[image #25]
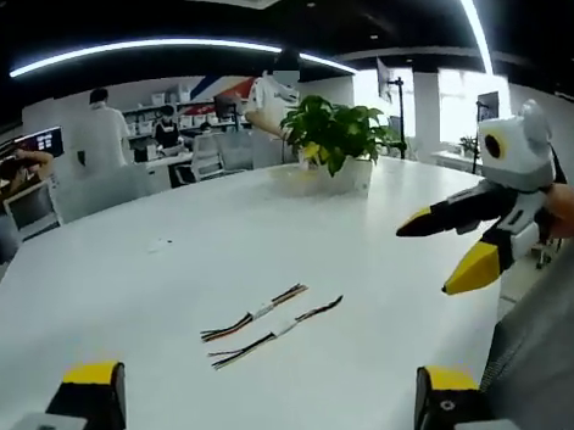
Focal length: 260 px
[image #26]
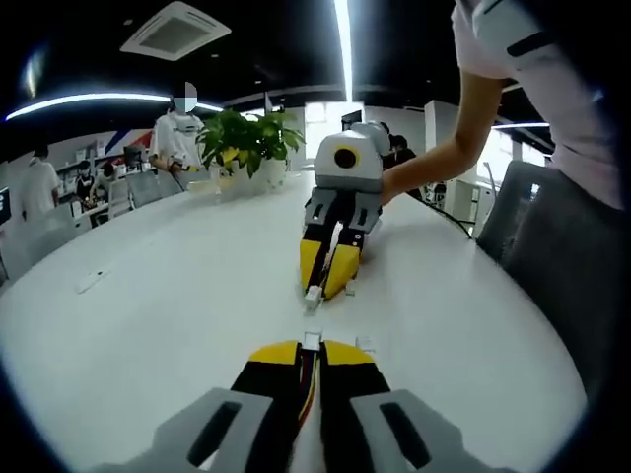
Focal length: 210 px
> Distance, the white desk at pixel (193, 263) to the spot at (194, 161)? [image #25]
~3.032 m.
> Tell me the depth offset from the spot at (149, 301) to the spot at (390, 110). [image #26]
~4.167 m.
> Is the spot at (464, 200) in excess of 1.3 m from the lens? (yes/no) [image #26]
Yes.
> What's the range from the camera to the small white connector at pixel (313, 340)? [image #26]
~0.115 m.
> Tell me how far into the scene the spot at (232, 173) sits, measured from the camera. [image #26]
~0.613 m.
